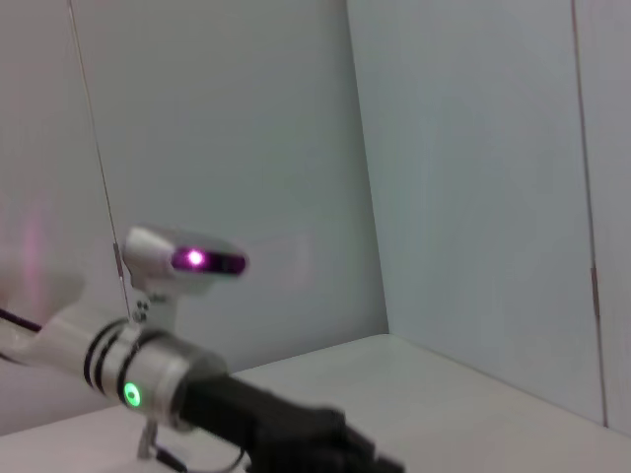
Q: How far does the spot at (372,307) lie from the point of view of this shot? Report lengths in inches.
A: 36.0 in
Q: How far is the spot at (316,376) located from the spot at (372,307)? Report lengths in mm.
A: 173 mm
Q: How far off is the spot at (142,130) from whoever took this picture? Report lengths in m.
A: 0.762 m
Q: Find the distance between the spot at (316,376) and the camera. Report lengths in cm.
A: 78.2 cm
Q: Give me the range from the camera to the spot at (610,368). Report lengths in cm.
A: 54.3 cm
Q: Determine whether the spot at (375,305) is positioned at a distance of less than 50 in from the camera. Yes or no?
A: yes
